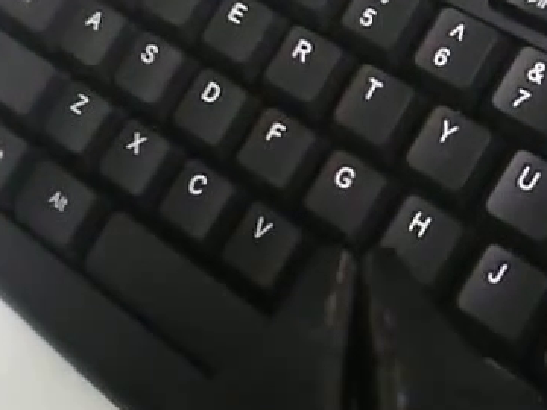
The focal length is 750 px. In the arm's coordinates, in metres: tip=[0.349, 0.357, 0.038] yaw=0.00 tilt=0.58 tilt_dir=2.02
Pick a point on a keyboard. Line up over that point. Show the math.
Keyboard: at (251, 34)
Spot straight below the gripper: (395, 325)
Error right in the image ~ -0.035 m
Error up in the image ~ 0.063 m
Image right, in the arm's axes = (cos(yaw), sin(yaw)) = (cos(0.00), sin(0.00)) = (1.000, 0.000)
Image up, in the arm's axes = (-sin(yaw), cos(yaw)) = (0.000, 1.000)
Move = error right * image right + error up * image up = -0.035 * (1.000, 0.000) + 0.063 * (0.000, 1.000) = (-0.035, 0.063) m
Target = tip + move = (0.349, 0.357) + (-0.035, 0.063) = (0.314, 0.420) m
Length of the move = sqrt((-0.035)**2 + 0.063**2) = 0.072 m
Already lined up (within 0.02 m)? 0.072 >= 0.02, so no
